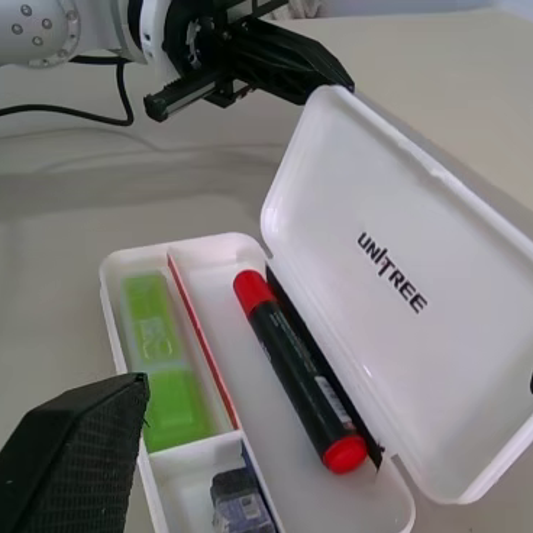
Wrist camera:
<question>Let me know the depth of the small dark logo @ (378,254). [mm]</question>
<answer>238 millimetres</answer>
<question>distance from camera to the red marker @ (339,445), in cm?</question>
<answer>21.7 centimetres</answer>
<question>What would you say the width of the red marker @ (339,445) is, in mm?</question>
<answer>17 millimetres</answer>
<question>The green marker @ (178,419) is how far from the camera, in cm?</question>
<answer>22.3 centimetres</answer>
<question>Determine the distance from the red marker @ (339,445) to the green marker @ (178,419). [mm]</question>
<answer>63 millimetres</answer>
